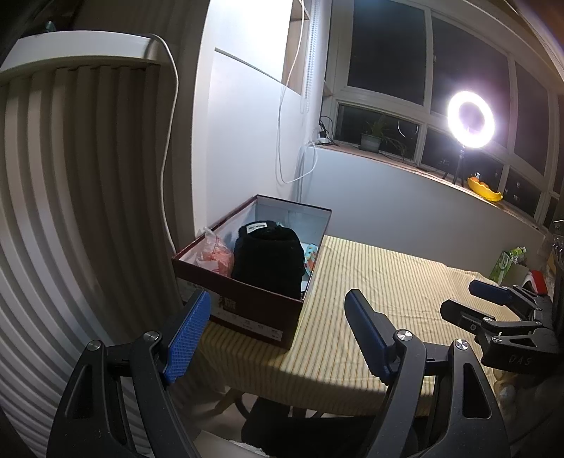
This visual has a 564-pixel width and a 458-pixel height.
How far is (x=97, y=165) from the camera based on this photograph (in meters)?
0.208

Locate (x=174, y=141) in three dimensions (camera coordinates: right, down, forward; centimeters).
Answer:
(-13.3, -11.8, 23.8)

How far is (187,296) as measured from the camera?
0.892 feet

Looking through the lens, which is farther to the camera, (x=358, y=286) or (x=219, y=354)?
(x=358, y=286)

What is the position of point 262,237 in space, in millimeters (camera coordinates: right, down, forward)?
(-25, 6, 351)

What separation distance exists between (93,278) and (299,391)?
1.167 ft

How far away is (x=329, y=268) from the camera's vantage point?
439 mm

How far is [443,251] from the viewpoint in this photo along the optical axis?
29.85 inches

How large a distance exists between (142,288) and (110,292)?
0.072m

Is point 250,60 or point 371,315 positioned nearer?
point 371,315

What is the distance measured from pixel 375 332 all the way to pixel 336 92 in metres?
1.562

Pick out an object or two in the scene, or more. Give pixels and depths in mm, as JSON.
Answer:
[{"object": "yellow striped cloth", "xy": [370, 282], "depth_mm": 409}, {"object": "dark red cardboard box", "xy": [246, 310], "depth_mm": 247}]

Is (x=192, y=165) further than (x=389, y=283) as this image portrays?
No

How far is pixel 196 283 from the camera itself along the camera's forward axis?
0.254 meters

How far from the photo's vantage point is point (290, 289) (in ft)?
0.946

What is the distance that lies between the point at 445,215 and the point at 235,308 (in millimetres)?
889

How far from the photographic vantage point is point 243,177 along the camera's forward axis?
1.382ft

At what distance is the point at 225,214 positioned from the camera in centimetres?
39.0
